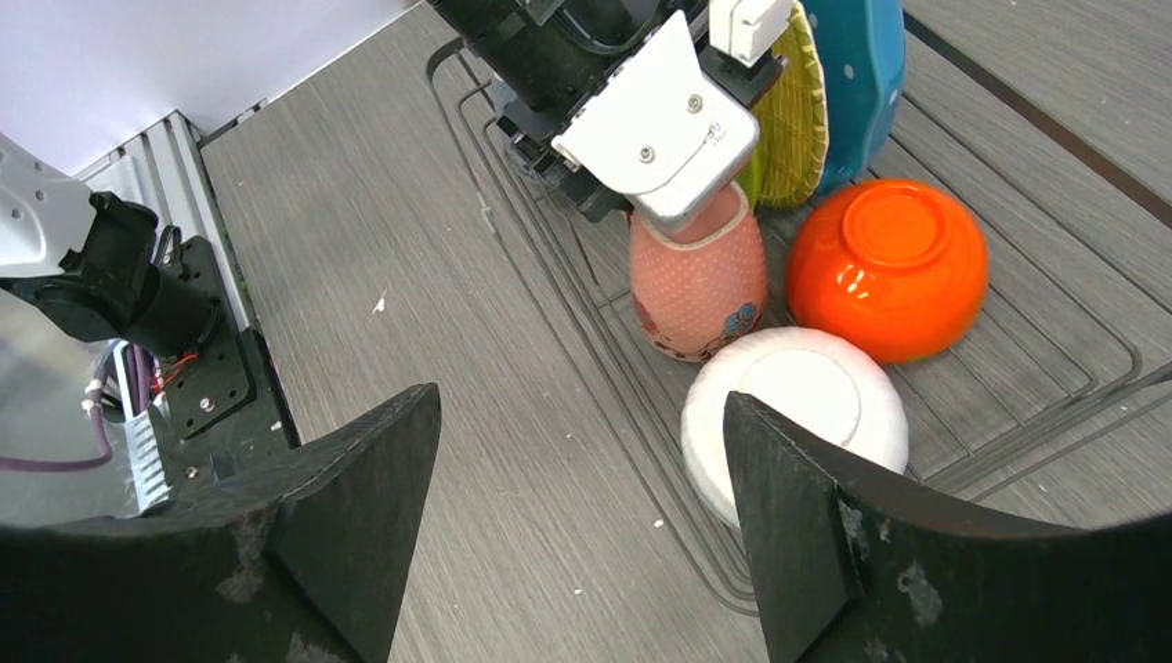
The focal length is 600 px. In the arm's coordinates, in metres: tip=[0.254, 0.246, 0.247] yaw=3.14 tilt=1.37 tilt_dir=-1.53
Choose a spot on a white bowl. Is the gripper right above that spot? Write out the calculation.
White bowl: pixel (807, 373)
Spot straight below the gripper: (676, 540)
Error right in the image: about 0.076 m
Error up in the image: about 0.060 m
Image right, in the arm's axes = (cos(yaw), sin(yaw)) = (cos(3.14), sin(3.14)) = (-1.000, 0.002)
Image up, in the arm's axes = (-sin(yaw), cos(yaw)) = (-0.002, -1.000)
Move = error right * image right + error up * image up = 0.076 * (-1.000, 0.002) + 0.060 * (-0.002, -1.000) = (-0.076, -0.060) m
New position = tip + move = (0.254, 0.246) + (-0.076, -0.060) = (0.178, 0.186) m
Distance to move = sqrt((-0.076)^2 + (-0.060)^2) = 0.097 m
Lined up (within 0.02 m)? 0.097 >= 0.02, so no
